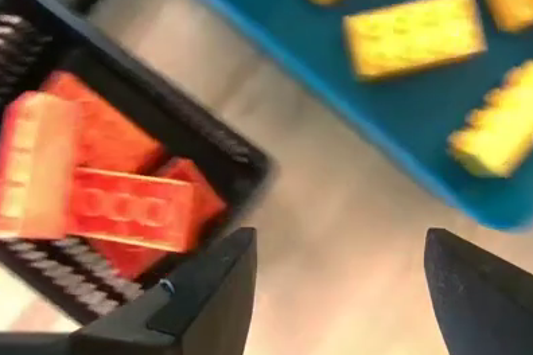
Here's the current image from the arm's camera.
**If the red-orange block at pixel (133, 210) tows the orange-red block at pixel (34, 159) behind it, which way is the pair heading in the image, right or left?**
Right

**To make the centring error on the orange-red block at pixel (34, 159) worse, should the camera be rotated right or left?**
Right

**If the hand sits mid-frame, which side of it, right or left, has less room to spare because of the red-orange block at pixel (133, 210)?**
Left

